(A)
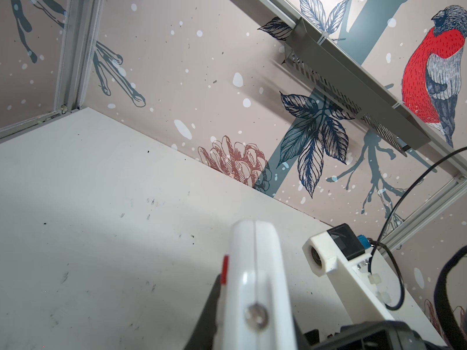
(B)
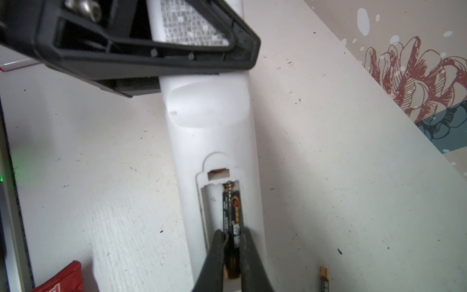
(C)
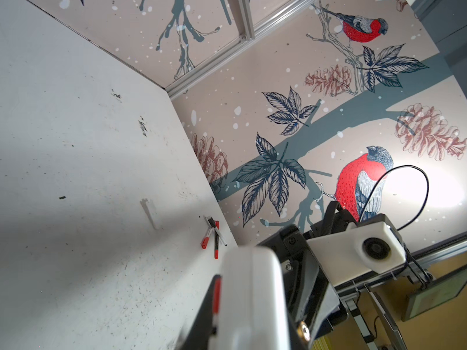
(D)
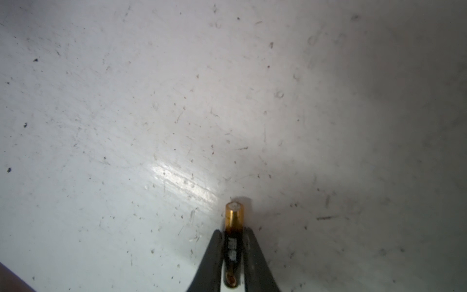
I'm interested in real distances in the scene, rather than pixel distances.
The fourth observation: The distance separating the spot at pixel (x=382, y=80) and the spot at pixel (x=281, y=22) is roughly 5.6 cm.
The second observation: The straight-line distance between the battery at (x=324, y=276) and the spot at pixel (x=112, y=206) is 29.2 cm.
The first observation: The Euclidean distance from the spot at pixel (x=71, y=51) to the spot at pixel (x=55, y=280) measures 46.2 cm.
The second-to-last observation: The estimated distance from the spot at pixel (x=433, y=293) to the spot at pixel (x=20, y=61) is 115.9 cm.
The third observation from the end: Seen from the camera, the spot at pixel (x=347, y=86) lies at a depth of 39.7 cm.
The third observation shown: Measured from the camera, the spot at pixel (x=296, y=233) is 21.9 cm away.
